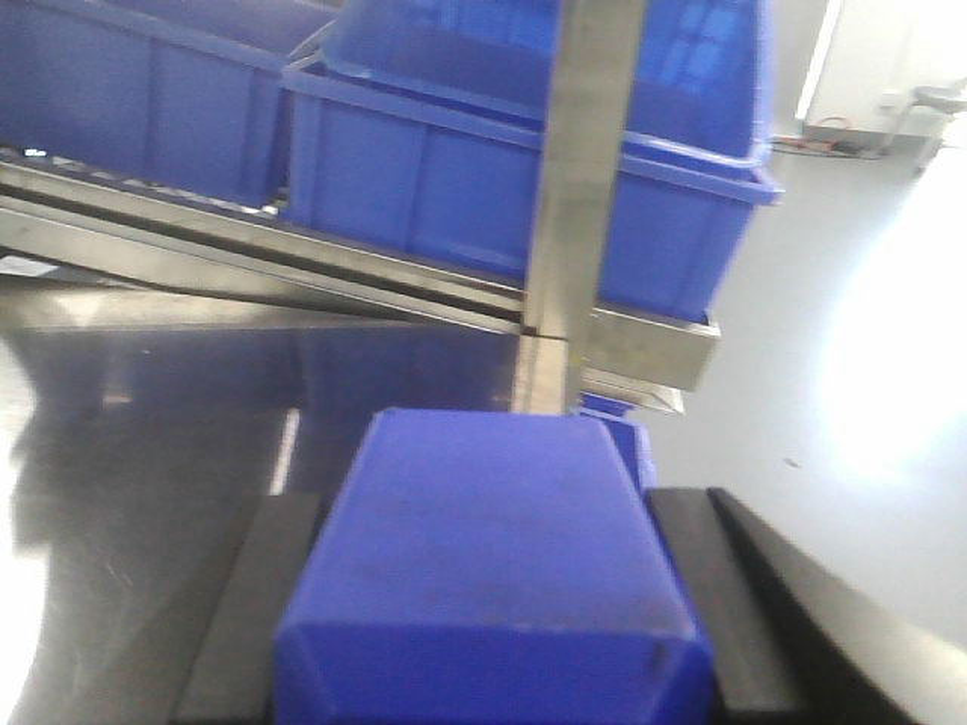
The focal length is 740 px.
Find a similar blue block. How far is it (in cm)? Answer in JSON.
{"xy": [488, 582], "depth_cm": 7.8}
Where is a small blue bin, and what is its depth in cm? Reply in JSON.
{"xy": [475, 53], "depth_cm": 96.5}
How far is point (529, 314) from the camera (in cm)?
69.4
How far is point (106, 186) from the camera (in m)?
0.736
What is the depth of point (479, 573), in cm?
8.0
